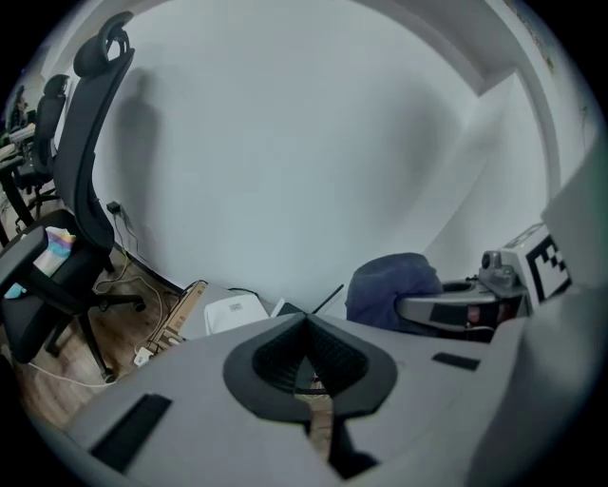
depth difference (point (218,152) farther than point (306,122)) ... 4cm.
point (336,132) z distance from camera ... 26cm.
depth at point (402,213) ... 33cm.
